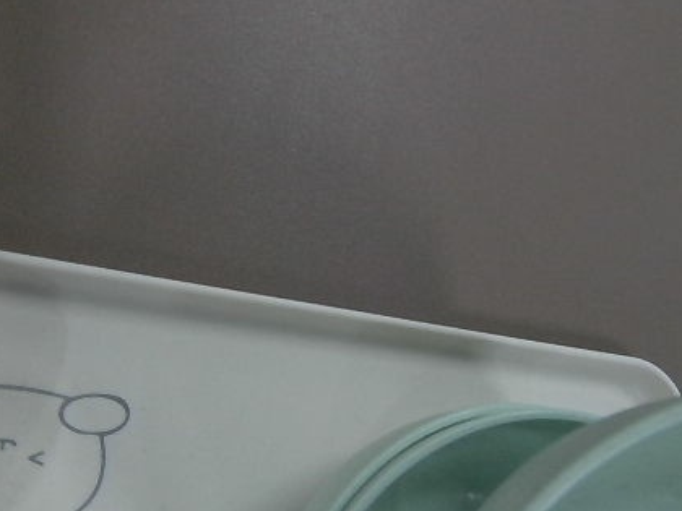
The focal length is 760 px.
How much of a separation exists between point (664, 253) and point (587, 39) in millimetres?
94

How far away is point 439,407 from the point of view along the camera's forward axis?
0.873ft

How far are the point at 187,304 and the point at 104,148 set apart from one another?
0.053m

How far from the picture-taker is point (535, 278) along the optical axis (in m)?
0.290

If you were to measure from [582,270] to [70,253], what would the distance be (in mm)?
191

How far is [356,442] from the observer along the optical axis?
252mm

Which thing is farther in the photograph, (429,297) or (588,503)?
(429,297)

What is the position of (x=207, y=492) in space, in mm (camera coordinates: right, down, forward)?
(-42, 74, 231)

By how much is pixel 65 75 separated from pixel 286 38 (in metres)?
0.072

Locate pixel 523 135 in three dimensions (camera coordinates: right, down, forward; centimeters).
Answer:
(7.0, -4.6, 29.3)

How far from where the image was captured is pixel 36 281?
0.216m

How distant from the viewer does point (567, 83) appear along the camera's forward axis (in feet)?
0.999

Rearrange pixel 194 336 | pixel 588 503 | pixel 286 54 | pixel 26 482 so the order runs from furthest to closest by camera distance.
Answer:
pixel 286 54
pixel 194 336
pixel 26 482
pixel 588 503

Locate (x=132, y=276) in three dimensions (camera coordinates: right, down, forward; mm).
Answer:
(-62, 6, 224)

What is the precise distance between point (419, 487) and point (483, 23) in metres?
0.176

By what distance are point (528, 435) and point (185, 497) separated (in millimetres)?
105

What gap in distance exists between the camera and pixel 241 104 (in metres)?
0.249

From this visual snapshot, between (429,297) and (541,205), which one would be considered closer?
(429,297)

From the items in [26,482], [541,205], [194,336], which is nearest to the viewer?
[26,482]

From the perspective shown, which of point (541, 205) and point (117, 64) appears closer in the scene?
point (117, 64)

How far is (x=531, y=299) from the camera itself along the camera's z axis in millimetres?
288

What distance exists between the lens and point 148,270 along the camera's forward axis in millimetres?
232

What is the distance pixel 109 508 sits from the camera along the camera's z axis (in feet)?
0.720
